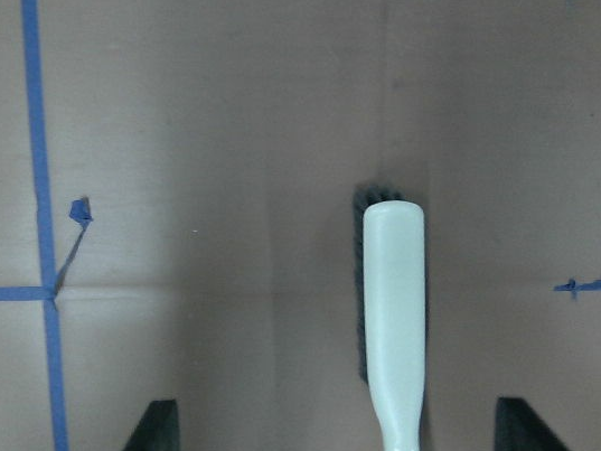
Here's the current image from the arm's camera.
By my estimate, the spot at pixel (280,59) is three hundred sixty millimetres from the camera.
The camera depth at the spot at pixel (250,398) is three hundred ninety-one millimetres.
The distance between the lens and the spot at pixel (506,256) is three hundred ninety-five millimetres.
In the real scene, the spot at pixel (150,186) and the spot at pixel (280,59) are separated by one hundred twenty-six millimetres, point to point.
Of the spot at pixel (72,54) and the spot at pixel (569,388), the more distant from the viewpoint is the spot at pixel (569,388).
